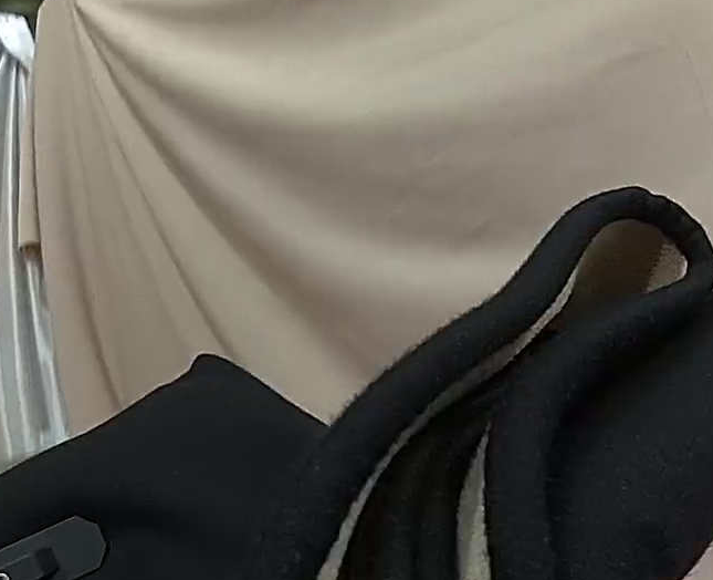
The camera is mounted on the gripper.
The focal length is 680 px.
Query: Now find how far the spot at 178,254 is from the spot at 83,557.
1: 112 cm
2: 62 cm
Result: 2
Query: Now find how far the spot at 347,209 is from the spot at 299,567.
1: 26 cm
2: 54 cm
3: 38 cm
4: 18 cm
Result: 2
Query: Now find how far the spot at 96,93 is from the spot at 565,93.
1: 32 cm
2: 70 cm
Result: 2
Query: Which is the far one, the spot at 83,557 or the spot at 565,93?
1: the spot at 565,93
2: the spot at 83,557
Result: 1
Query: In this picture, how far from the camera is the spot at 347,209?
1: 100 cm
2: 35 cm
3: 168 cm
4: 60 cm
Result: 4
Query: The spot at 178,254 is how far from the camera?
1: 79 cm
2: 137 cm
Result: 1
